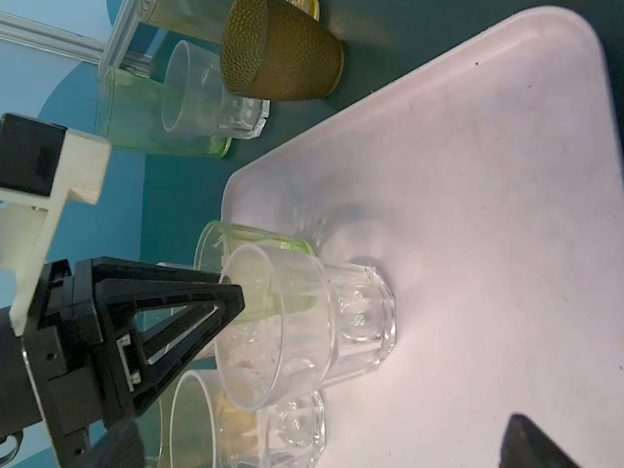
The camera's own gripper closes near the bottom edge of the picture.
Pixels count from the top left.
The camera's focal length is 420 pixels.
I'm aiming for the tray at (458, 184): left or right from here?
right

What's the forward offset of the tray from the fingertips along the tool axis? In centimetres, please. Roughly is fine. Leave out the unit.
16

